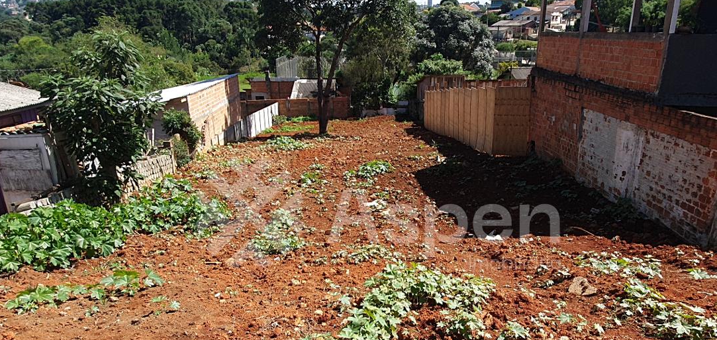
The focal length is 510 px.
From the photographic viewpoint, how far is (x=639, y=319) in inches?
180

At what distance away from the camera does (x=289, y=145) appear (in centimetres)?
1949

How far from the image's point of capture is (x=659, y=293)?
5022 millimetres

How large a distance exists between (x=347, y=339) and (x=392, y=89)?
26.4m

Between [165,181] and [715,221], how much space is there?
10846 millimetres

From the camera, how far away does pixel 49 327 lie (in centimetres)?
505

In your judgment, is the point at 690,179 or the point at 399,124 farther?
the point at 399,124

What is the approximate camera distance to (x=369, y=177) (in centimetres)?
1363

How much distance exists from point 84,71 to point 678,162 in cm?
1169

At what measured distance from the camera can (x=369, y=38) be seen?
26272mm

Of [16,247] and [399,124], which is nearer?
[16,247]

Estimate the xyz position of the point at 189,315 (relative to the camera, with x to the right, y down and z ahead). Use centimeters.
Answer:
(-174, 151, 528)

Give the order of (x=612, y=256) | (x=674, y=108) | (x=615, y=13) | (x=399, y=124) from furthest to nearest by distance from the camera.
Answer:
(x=615, y=13) > (x=399, y=124) > (x=674, y=108) > (x=612, y=256)

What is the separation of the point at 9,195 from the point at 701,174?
13.7 m

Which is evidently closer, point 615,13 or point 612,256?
point 612,256

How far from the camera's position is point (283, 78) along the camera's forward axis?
40.1 m

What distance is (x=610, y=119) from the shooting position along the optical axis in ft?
32.2

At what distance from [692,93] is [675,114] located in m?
0.93

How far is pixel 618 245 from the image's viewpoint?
725 cm

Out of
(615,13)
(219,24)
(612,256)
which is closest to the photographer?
(612,256)

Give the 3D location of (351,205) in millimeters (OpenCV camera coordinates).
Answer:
(-141, 782, 10940)

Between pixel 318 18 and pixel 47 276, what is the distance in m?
16.0

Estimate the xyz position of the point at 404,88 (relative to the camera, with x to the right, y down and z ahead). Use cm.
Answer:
(266, -452, 2946)
